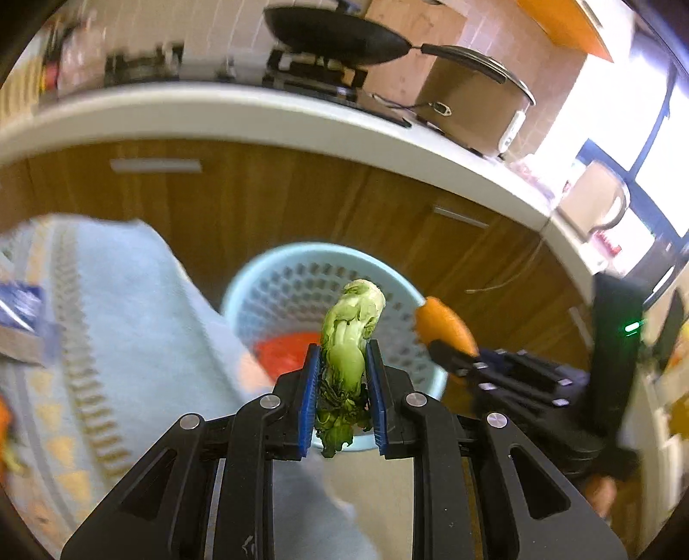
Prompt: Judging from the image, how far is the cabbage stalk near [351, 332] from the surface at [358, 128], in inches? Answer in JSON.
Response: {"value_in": 10.5}

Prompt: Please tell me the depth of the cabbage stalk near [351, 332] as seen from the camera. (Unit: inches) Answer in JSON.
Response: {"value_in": 4.7}

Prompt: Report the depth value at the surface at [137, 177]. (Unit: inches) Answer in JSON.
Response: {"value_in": 10.4}

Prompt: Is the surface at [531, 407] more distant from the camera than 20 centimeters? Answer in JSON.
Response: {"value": false}

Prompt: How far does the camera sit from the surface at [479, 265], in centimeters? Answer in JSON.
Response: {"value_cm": 57.7}

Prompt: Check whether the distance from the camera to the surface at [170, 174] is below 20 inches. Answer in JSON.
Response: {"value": true}

